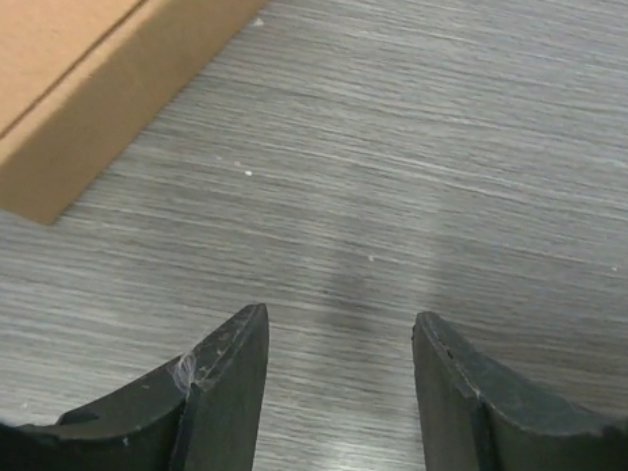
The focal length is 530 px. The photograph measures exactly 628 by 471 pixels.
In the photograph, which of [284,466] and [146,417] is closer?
[146,417]

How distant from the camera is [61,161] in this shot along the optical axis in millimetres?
199

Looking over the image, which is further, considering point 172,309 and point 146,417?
point 172,309

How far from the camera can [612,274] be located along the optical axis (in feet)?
0.783

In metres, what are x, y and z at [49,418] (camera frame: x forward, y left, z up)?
(0.216, 0.107, -0.074)

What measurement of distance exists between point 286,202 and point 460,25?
12.2 centimetres

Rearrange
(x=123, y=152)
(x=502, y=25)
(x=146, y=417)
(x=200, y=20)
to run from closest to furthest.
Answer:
(x=146, y=417) < (x=200, y=20) < (x=123, y=152) < (x=502, y=25)

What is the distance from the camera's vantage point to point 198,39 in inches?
8.68

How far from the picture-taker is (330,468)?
21.8 cm

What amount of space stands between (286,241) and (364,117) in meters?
0.068

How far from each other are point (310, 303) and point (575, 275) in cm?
12.3

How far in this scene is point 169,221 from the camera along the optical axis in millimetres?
233

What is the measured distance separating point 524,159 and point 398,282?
85 millimetres

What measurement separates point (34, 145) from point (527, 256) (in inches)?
7.97

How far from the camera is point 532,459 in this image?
54mm

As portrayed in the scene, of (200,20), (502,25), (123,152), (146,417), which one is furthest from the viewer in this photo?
(502,25)

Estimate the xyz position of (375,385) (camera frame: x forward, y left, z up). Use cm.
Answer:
(22.5, -2.7, -6.4)

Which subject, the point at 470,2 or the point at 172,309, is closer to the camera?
the point at 172,309

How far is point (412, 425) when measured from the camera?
0.730 feet

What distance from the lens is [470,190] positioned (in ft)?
0.795

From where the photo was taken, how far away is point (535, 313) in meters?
0.234

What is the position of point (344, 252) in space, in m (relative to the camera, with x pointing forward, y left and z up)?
(0.234, -0.014, -0.008)

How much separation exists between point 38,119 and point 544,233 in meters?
0.209
